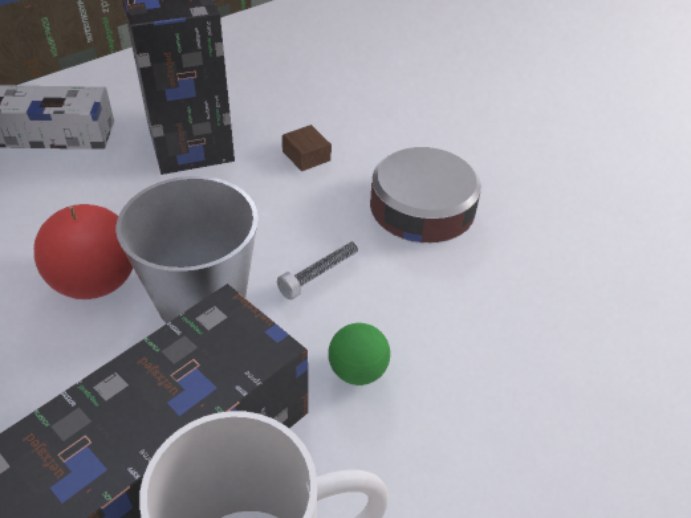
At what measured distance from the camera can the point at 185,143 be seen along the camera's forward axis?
0.585 m

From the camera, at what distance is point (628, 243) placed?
0.560 meters

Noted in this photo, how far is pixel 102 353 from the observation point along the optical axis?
0.468 metres

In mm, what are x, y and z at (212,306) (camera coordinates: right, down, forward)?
(-78, 28, 412)

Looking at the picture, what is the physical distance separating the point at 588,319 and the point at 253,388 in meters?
0.257

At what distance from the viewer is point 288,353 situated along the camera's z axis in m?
0.391

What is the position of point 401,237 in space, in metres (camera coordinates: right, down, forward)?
(0.043, -0.016, 0.548)

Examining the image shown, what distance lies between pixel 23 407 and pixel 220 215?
17.7 cm

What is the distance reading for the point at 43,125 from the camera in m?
0.602

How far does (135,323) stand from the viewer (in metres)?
0.486

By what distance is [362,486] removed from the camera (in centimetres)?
31.8

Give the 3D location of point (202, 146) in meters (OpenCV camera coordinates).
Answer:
(-0.120, -0.094, 0.593)

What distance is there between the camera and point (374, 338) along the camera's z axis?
0.436m

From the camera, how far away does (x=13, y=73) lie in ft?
2.882
